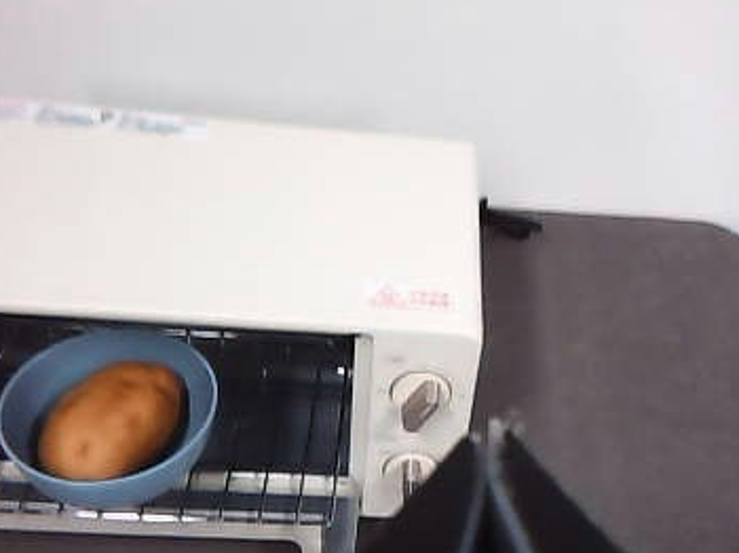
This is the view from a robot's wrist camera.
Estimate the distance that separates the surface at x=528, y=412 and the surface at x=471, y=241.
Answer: The actual distance between the surface at x=528, y=412 and the surface at x=471, y=241 is close to 8.7 inches.
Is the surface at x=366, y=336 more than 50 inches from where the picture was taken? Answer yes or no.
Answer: no
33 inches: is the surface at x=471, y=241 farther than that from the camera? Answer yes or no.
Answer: no
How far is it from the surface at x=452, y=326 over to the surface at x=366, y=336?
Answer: Going straight from the surface at x=452, y=326 to the surface at x=366, y=336 covers 1.9 inches.
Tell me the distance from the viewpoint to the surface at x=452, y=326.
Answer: The camera depth at the surface at x=452, y=326 is 21.2 inches.
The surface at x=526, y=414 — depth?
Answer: The camera sees the surface at x=526, y=414 at a depth of 30.0 inches.
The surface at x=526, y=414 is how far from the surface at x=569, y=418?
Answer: In the real scene, the surface at x=569, y=418 and the surface at x=526, y=414 are separated by 1.4 inches, point to point.
